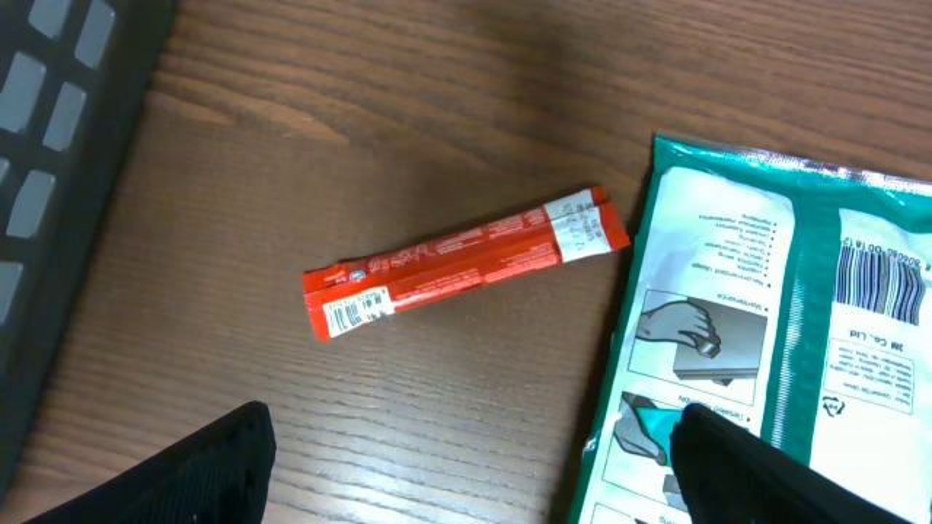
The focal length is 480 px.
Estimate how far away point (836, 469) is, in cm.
18.5
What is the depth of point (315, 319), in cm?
23.0
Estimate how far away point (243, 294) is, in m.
0.233
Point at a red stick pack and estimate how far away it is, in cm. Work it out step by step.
Location: (360, 290)
Opposite edges: (309, 308), (616, 213)
Size in the image = sqrt((616 - 309)**2 + (308 - 213)**2) = 321 px
Physical size ~ 15.7 cm
Depth = focal length * physical size / size in the image = 480 * 15.7 / 321 = 23.5 cm
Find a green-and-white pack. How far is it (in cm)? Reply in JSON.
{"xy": [775, 322], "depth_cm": 19.9}
